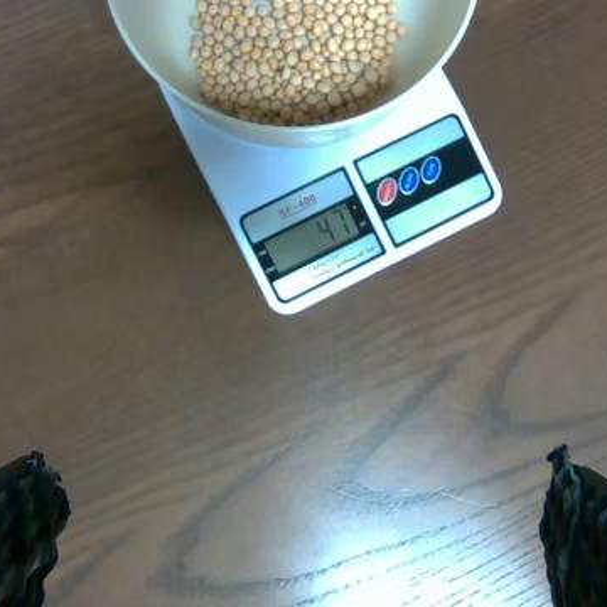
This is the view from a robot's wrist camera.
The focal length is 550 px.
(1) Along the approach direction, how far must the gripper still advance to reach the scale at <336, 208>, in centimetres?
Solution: 23
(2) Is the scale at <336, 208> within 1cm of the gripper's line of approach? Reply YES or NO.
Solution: NO.
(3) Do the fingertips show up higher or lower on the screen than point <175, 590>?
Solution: Higher.
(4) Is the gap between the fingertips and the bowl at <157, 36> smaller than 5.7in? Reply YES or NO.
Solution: NO.
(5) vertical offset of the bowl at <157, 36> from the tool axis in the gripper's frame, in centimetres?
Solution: 7 up
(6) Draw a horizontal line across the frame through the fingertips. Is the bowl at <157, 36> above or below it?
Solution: Above.
